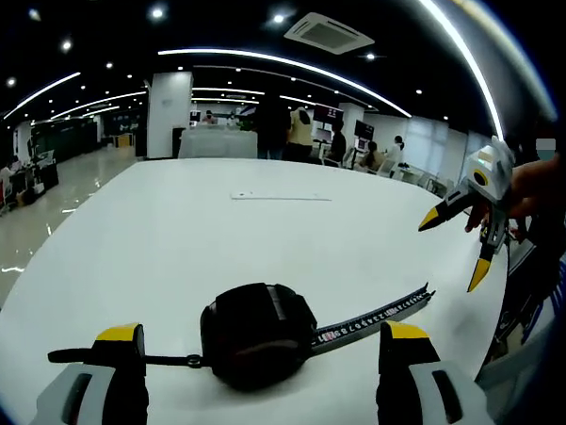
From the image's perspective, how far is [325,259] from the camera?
31.2cm

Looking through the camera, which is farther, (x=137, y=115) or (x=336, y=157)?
(x=137, y=115)

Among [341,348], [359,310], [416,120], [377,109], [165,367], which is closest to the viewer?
[165,367]

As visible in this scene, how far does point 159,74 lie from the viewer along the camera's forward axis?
13.534ft

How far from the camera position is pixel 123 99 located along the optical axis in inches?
157.26

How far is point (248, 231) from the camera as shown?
357mm

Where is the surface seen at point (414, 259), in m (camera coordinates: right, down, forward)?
(0.283, 0.093, 0.350)

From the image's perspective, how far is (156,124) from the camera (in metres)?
4.691

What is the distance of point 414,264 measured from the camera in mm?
334

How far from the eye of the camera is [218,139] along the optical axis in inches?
41.68

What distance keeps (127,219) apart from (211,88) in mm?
6733

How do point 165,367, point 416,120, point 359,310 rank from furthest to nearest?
point 416,120 > point 359,310 > point 165,367

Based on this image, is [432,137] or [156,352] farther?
[432,137]

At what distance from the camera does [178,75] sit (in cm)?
439.4

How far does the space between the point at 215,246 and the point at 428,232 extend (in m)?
0.613

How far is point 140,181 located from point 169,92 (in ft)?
19.764

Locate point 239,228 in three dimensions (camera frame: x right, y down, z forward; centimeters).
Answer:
(-7.9, 2.9, 36.0)

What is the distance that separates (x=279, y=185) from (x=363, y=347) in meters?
0.552

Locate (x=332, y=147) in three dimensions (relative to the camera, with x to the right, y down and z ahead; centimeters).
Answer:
(87.9, -114.8, 331.6)

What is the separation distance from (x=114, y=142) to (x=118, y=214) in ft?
21.102

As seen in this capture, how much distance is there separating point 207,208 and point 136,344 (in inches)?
14.93

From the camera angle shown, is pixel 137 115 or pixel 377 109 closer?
pixel 137 115

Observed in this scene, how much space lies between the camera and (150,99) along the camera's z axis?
14.136 feet
